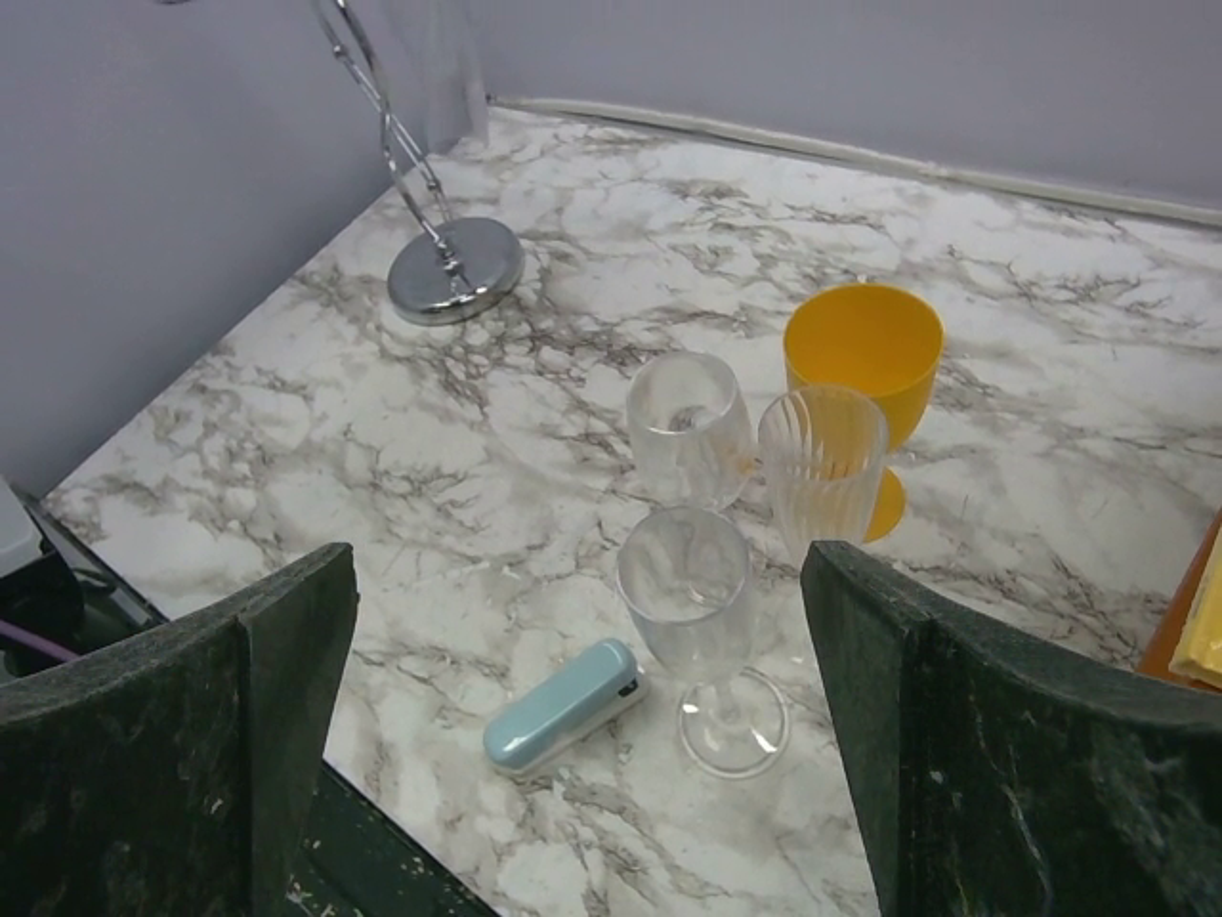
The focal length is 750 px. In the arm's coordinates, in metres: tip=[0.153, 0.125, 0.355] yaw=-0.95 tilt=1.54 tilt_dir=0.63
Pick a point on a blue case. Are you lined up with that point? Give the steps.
Blue case: pixel (596, 686)
Going straight down, the gripper lands at: (735, 864)
Gap right in the image ≈ -0.067 m
Gap up in the image ≈ 0.090 m
Image right, in the arm's axes = (cos(yaw), sin(yaw)) = (cos(-0.95), sin(-0.95)) = (0.582, -0.813)
Image up, in the arm's axes = (-sin(yaw), cos(yaw)) = (0.813, 0.582)
Move = gap right × image right + gap up × image up = -0.067 × (0.582, -0.813) + 0.090 × (0.813, 0.582) = (0.034, 0.107) m
Goal = tip + move = (0.153, 0.125) + (0.034, 0.107) = (0.187, 0.232) m
Distance to move = √(0.034² + 0.107²) = 0.112 m
Lined up (within 0.02 m)? 0.112 ≥ 0.02, so no
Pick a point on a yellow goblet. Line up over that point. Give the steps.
Yellow goblet: pixel (867, 339)
Going straight down, the gripper lands at: (735, 864)
Gap right in the image ≈ 0.116 m
Gap up in the image ≈ 0.241 m
Image right, in the arm's axes = (cos(yaw), sin(yaw)) = (cos(-0.95), sin(-0.95)) = (0.582, -0.813)
Image up, in the arm's axes = (-sin(yaw), cos(yaw)) = (0.813, 0.582)
Move = gap right × image right + gap up × image up = 0.116 × (0.582, -0.813) + 0.241 × (0.813, 0.582) = (0.263, 0.046) m
Goal = tip + move = (0.153, 0.125) + (0.263, 0.046) = (0.416, 0.171) m
Distance to move = √(0.263² + 0.046²) = 0.267 m
Already lined up (within 0.02 m)? 0.267 ≥ 0.02, so no
